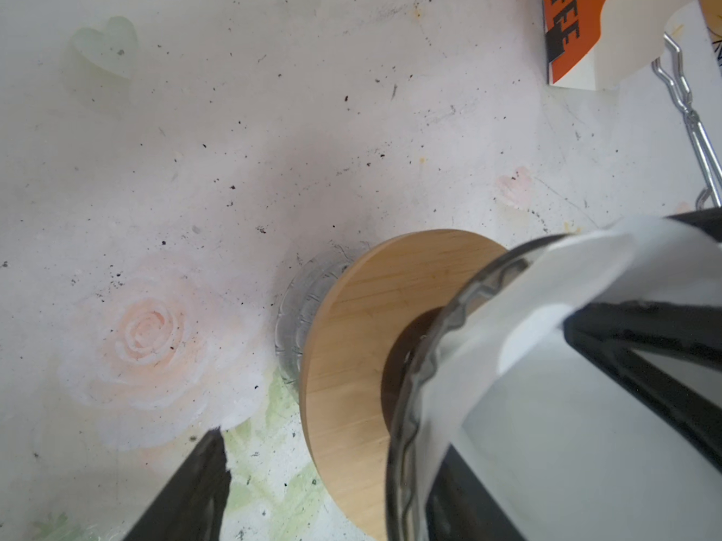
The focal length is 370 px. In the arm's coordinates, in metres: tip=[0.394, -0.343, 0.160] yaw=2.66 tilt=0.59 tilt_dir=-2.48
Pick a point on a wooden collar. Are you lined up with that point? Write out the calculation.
Wooden collar: at (353, 370)
Spot straight below the gripper: (291, 400)
Gap right in the picture ≈ 0.023 m
Gap up in the picture ≈ 0.008 m
Picture right, in the arm's axes = (cos(yaw), sin(yaw)) = (cos(2.66), sin(2.66)) = (-0.886, 0.463)
Picture up, in the arm's axes = (-sin(yaw), cos(yaw)) = (-0.463, -0.886)
Move = gap right × picture right + gap up × picture up = 0.023 × (-0.886, 0.463) + 0.008 × (-0.463, -0.886) = (-0.024, 0.004) m
Target = tip + move = (0.394, -0.343) + (-0.024, 0.004) = (0.370, -0.339) m
Distance to move = √((-0.024)² + 0.004²) = 0.024 m
Lined up (within 0.02 m)? 0.024 ≥ 0.02, so no
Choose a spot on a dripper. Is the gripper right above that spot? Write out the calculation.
Dripper: at (409, 392)
Spot straight below the gripper: (291, 400)
Gap right in the picture ≈ 0.015 m
Gap up in the picture ≈ 0.019 m
Picture right, in the arm's axes = (cos(yaw), sin(yaw)) = (cos(2.66), sin(2.66)) = (-0.886, 0.463)
Picture up, in the arm's axes = (-sin(yaw), cos(yaw)) = (-0.463, -0.886)
Move = gap right × picture right + gap up × picture up = 0.015 × (-0.886, 0.463) + 0.019 × (-0.463, -0.886) = (-0.022, -0.010) m
Target = tip + move = (0.394, -0.343) + (-0.022, -0.010) = (0.372, -0.353) m
Distance to move = √((-0.022)² + (-0.010)²) = 0.024 m
Lined up (within 0.02 m)? 0.024 ≥ 0.02, so no
